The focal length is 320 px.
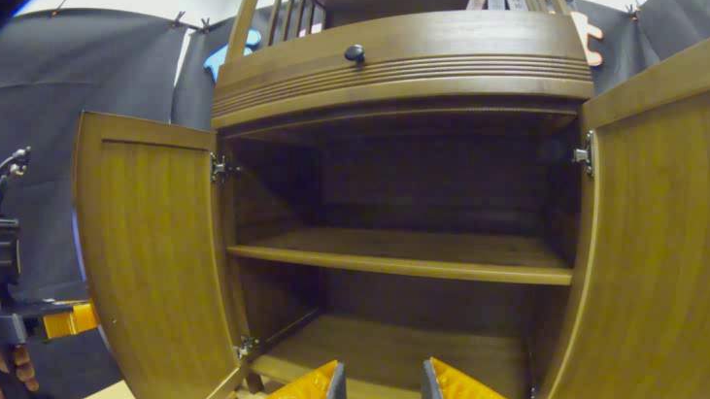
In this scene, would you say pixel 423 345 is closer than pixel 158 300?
No

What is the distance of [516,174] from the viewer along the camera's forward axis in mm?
546

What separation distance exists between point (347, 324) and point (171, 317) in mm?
454

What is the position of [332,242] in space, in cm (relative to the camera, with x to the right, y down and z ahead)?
(-3.8, 8.1, 51.6)

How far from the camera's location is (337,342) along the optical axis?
24.43 inches

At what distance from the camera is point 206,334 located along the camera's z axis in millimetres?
424

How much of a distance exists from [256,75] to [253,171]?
0.647 feet

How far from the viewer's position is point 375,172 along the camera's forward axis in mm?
667

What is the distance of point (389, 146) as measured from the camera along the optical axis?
2.148 ft

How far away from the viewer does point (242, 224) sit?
0.518m

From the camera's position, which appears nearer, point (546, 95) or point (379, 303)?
point (546, 95)

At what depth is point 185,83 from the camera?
0.999 meters

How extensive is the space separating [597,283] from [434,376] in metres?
0.237

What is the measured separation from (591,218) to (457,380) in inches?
10.21

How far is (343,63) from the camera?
36.8cm

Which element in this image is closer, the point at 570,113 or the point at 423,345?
the point at 570,113

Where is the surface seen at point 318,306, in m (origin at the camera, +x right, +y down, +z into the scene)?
(-0.099, 0.307, 0.751)

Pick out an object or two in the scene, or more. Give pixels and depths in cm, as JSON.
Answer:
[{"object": "brown shoe cabinet", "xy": [400, 72], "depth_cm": 33.6}, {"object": "dark knob", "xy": [354, 53], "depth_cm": 34.8}, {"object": "bare inner shelf", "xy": [400, 255], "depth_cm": 41.8}]
